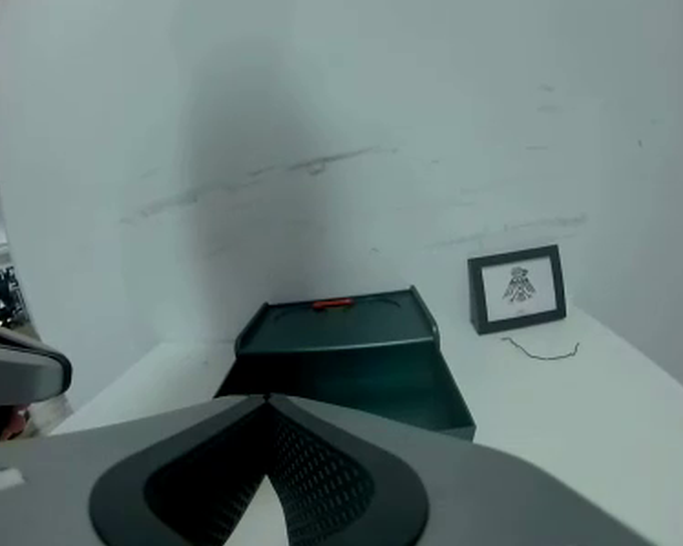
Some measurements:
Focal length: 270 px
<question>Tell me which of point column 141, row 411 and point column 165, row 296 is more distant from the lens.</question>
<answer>point column 165, row 296</answer>
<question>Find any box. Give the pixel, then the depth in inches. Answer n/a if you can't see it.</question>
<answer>column 338, row 324, 14.5 in</answer>
